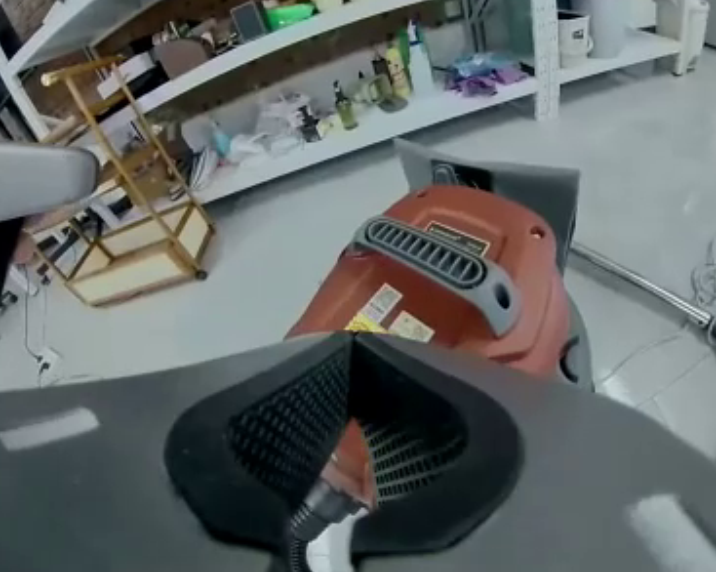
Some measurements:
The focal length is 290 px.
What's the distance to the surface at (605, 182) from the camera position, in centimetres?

approx. 67.4 centimetres

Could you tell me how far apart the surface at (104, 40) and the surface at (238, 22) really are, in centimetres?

approx. 108.0 centimetres

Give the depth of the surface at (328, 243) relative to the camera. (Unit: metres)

approx. 0.898 metres

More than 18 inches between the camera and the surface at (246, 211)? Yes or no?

yes

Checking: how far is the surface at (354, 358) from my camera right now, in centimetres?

approx. 11.2 centimetres

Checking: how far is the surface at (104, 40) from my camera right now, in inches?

approx. 33.5 inches

